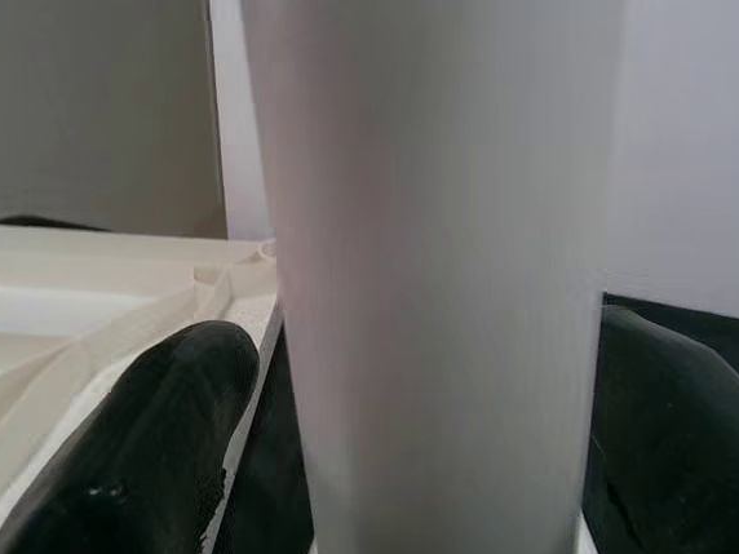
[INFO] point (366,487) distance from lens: 6.8 centimeters.
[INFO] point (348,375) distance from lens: 6.5 centimeters.
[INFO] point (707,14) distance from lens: 40.6 centimeters.
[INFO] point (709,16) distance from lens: 40.6 centimeters.
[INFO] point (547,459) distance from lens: 6.9 centimeters.
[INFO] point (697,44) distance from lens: 41.4 centimeters.
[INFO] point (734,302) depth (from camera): 49.1 centimeters.
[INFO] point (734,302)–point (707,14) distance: 25.3 centimeters.
